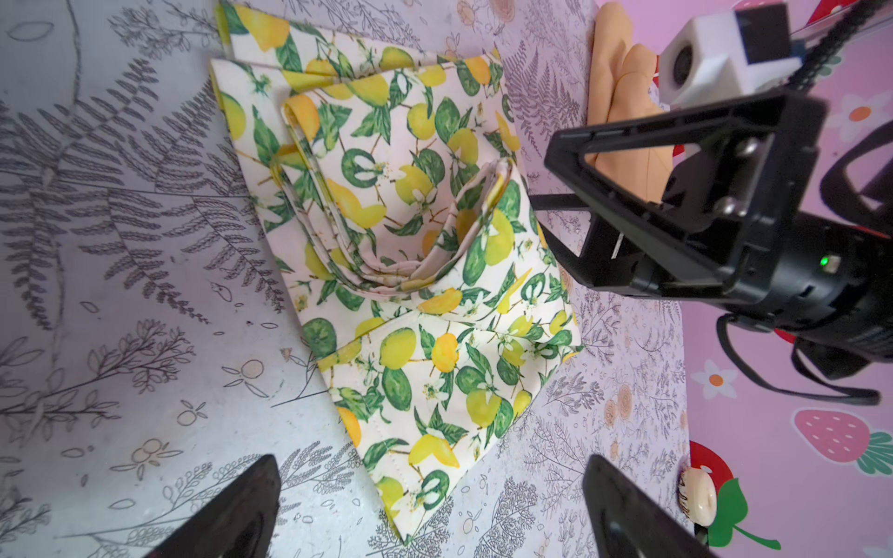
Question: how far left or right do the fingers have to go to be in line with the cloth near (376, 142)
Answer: left by 2.8 cm

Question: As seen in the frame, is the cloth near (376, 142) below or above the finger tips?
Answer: above

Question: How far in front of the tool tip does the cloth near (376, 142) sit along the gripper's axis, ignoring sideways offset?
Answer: 11.7 cm

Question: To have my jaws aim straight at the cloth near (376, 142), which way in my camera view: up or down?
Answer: up

